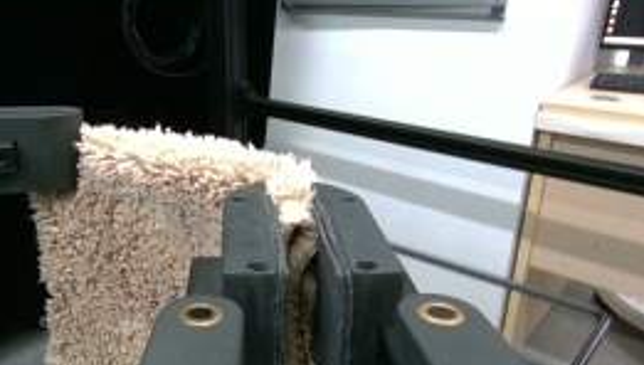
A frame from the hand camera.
<question>So how far away from us is pixel column 618, row 117 in this picture? [mm]</question>
<answer>about 1182 millimetres</answer>
<question>Pixel column 299, row 272 or pixel column 257, row 35, farther from camera?</question>
<answer>pixel column 257, row 35</answer>
<question>Estimate depth: pixel column 307, row 99. [mm]</question>
<answer>about 1603 millimetres</answer>
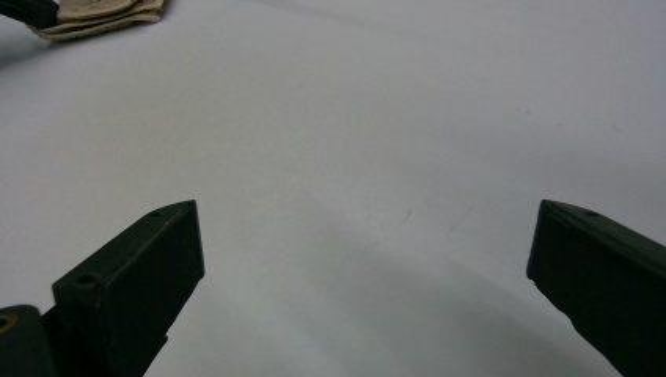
<question>So how far away from us is the towel at pixel column 102, row 18 in this picture? [mm]</question>
<answer>about 327 millimetres</answer>
<question>Pixel column 203, row 109 or pixel column 162, row 230, farther from camera?</question>
<answer>pixel column 203, row 109</answer>
<question>Estimate depth: pixel column 550, row 165. [mm]</question>
<answer>about 144 millimetres</answer>
